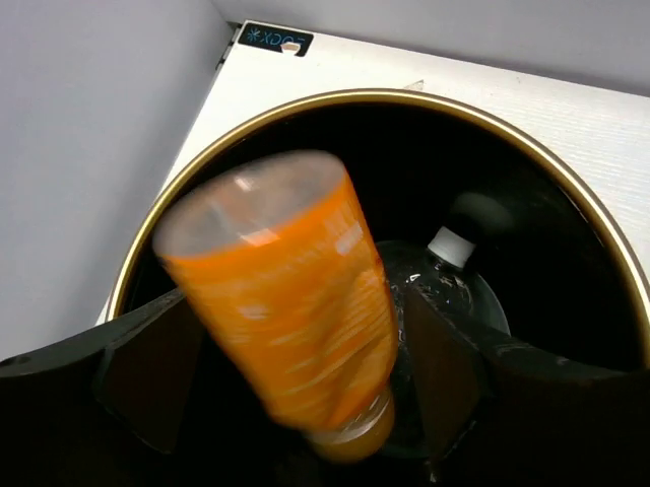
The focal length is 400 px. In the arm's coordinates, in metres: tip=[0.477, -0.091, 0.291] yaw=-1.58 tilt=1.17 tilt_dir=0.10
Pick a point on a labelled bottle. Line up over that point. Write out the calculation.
Labelled bottle: pixel (457, 289)
Spot straight below the gripper: (382, 335)
Offset right in the picture ≈ 0.069 m
Offset up in the picture ≈ 0.026 m
Picture right, in the arm's axes = (cos(yaw), sin(yaw)) = (cos(-1.58), sin(-1.58)) = (-0.009, -1.000)
Picture up, in the arm's axes = (-sin(yaw), cos(yaw)) = (1.000, -0.009)
Move = offset right · picture right + offset up · picture up = 0.069 · (-0.009, -1.000) + 0.026 · (1.000, -0.009) = (0.025, -0.069) m
New position = tip + move = (0.477, -0.091) + (0.025, -0.069) = (0.502, -0.160) m
Length of the move = √(0.025² + (-0.069)²) = 0.073 m
Lined up already (within 0.02 m)? 0.073 ≥ 0.02, so no
